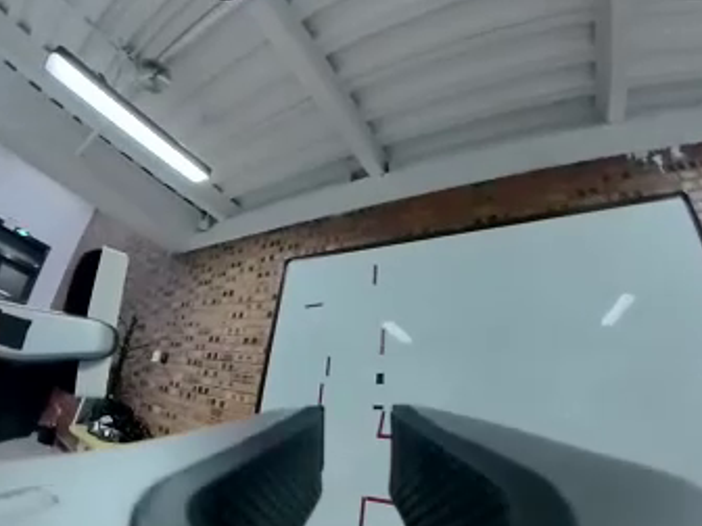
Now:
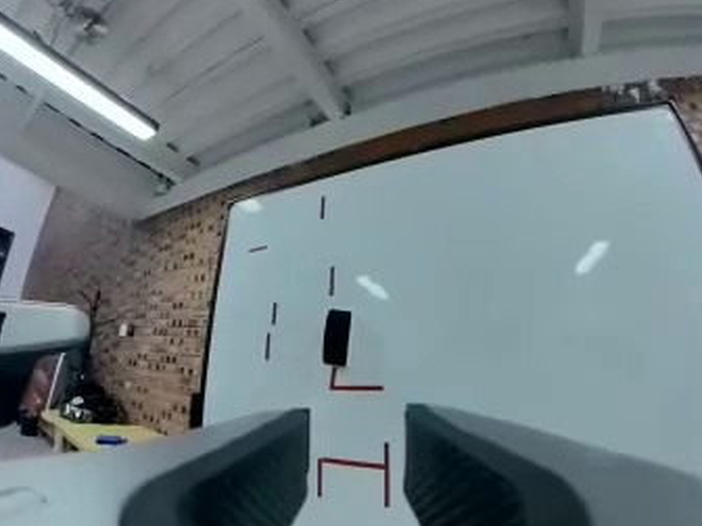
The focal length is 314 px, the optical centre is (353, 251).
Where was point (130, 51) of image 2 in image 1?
[187, 100]
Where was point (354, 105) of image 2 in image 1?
[393, 163]
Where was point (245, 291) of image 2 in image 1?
[300, 343]
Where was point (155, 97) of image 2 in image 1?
[208, 143]
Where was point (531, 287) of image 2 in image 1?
[553, 358]
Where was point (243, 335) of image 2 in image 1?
[297, 382]
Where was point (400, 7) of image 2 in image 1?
[440, 76]
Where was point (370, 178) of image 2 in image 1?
[418, 252]
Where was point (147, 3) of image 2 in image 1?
[207, 58]
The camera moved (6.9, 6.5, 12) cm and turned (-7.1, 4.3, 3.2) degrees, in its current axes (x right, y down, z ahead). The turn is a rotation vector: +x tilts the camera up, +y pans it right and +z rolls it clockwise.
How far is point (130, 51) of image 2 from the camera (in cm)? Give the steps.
Match in image 1: (187, 100)
Lens distortion: too large to triangulate
Depth by eye ≈ 151.6 cm
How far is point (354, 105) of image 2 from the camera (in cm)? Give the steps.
Match in image 1: (393, 163)
Lens distortion: too large to triangulate
Depth by eye ≈ 206.1 cm
